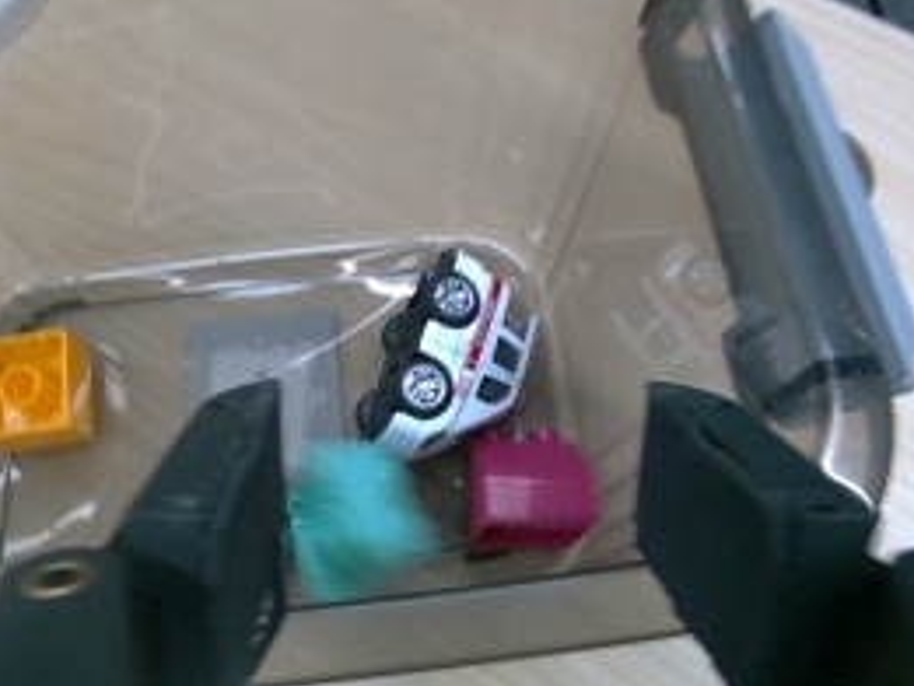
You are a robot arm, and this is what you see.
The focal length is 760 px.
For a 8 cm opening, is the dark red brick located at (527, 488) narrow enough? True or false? true
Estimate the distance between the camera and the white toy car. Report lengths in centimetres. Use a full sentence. The white toy car sits 21.2 cm from the camera.
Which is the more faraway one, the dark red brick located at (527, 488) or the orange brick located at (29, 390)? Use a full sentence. Looking at the dark red brick located at (527, 488) and the orange brick located at (29, 390), the one further back is the orange brick.
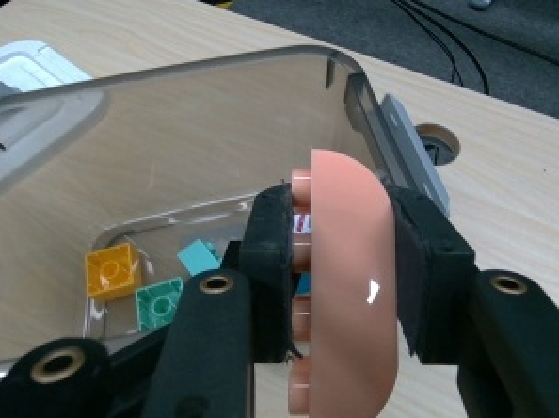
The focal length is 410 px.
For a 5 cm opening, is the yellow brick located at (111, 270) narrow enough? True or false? true
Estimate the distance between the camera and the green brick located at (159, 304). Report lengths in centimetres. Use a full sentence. The green brick located at (159, 304) sits 27.7 cm from the camera.
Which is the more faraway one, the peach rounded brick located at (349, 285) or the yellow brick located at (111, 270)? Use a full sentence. Looking at the peach rounded brick located at (349, 285) and the yellow brick located at (111, 270), the one further back is the yellow brick.
